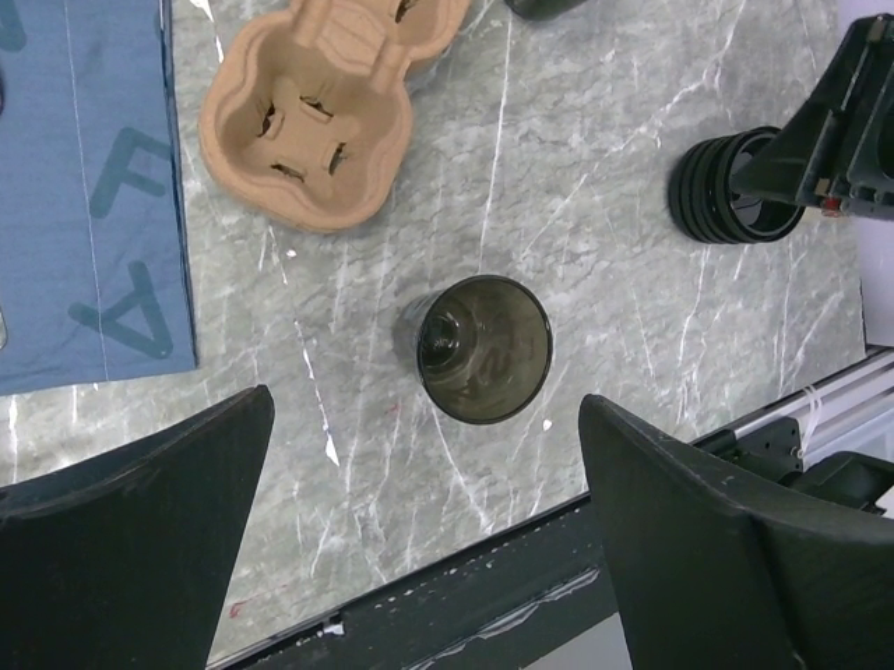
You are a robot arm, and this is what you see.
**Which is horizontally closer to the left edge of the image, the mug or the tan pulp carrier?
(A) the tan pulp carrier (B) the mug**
A

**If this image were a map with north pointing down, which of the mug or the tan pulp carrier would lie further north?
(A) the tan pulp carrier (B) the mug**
B

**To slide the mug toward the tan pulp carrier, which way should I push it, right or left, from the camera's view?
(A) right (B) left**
B

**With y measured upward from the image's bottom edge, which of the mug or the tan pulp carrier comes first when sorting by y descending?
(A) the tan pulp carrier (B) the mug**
A

